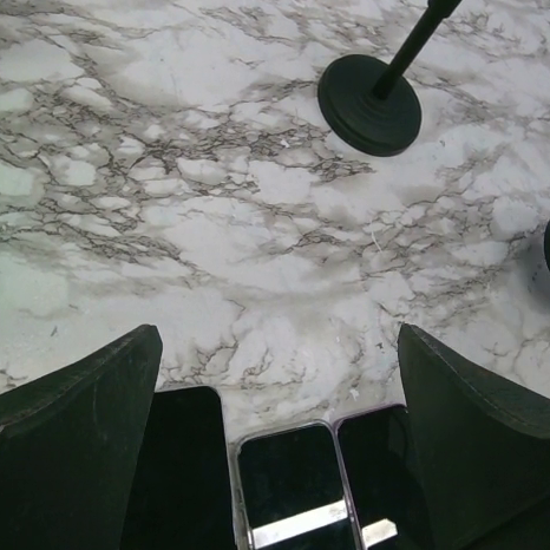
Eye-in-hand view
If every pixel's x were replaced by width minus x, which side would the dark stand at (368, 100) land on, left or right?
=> left
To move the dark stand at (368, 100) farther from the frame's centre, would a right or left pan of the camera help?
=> left
